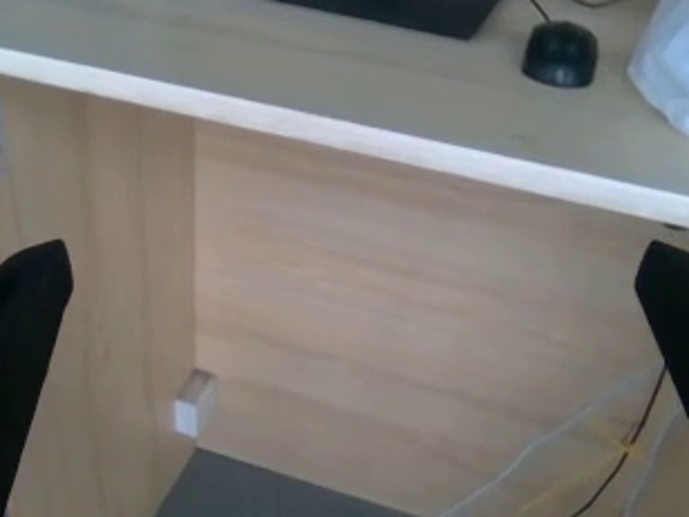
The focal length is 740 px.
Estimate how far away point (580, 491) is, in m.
1.217
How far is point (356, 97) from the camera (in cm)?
47.8
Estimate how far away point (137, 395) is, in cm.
110.7
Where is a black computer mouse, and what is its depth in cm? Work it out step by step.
Location: (562, 52)
Opposite edges: (526, 47), (596, 61)
Span in pixels = √((596 - 526)² + (61 - 47)²) = 71 px
Physical span ≈ 5.1 cm
Distance from the camera = focal length × physical span / span in pixels = 740 × 5.1 / 71 = 53.2 cm
